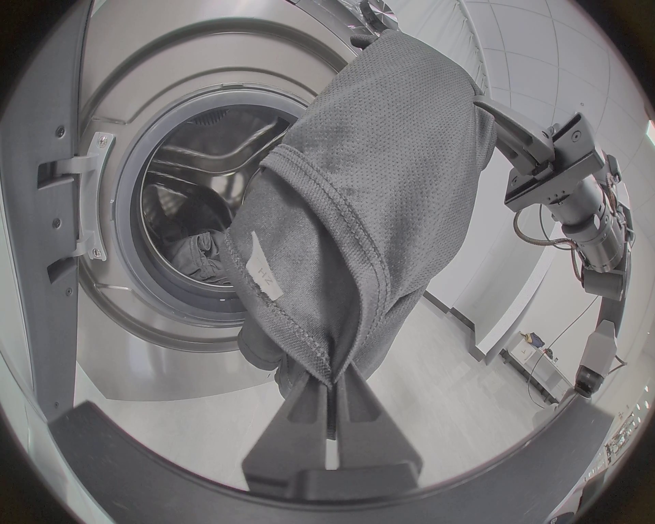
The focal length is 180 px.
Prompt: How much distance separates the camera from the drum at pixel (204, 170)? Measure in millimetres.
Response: About 334mm.

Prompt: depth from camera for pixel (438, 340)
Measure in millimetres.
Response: About 1261mm.

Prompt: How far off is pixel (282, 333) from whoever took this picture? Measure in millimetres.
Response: About 68mm.

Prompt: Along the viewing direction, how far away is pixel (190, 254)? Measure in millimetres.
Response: About 281mm.

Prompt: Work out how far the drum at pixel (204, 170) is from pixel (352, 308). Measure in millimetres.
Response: About 459mm.

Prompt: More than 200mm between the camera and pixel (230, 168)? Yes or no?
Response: Yes.

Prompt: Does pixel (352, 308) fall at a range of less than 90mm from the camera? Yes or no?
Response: Yes.

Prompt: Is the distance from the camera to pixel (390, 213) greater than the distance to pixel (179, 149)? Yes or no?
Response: No.

